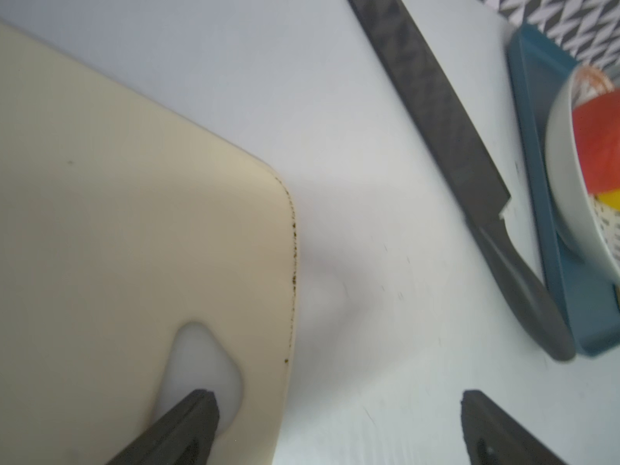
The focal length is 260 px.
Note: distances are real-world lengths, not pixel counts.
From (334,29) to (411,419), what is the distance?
219 millimetres

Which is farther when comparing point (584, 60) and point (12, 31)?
point (584, 60)

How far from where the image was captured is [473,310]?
18.0 centimetres

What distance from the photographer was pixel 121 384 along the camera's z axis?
86 mm

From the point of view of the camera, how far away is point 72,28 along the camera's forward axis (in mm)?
100

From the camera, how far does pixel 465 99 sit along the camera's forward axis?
225mm

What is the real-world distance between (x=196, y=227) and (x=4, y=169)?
0.058 m

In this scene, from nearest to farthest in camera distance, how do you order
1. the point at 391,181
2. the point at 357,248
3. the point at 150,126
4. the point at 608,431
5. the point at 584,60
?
the point at 150,126 → the point at 357,248 → the point at 391,181 → the point at 608,431 → the point at 584,60

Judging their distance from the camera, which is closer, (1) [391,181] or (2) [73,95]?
(2) [73,95]

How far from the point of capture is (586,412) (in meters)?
0.228

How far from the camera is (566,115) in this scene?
231mm

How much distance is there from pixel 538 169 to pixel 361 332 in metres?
0.239

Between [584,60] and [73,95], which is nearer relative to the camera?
[73,95]

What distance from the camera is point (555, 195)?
0.237 m

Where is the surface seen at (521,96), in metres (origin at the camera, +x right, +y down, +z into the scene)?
(0.212, -0.128, 0.262)

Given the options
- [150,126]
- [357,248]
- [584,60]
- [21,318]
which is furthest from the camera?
[584,60]

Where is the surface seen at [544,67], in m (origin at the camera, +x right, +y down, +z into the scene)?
(0.277, -0.183, 0.310)

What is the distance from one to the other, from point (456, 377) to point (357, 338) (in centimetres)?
8.1

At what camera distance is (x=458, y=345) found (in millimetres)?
167

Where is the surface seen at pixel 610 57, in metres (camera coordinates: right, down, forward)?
(0.435, -0.238, 0.379)

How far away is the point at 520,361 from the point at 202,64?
27.7cm

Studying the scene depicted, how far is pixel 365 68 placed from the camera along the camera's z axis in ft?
0.567
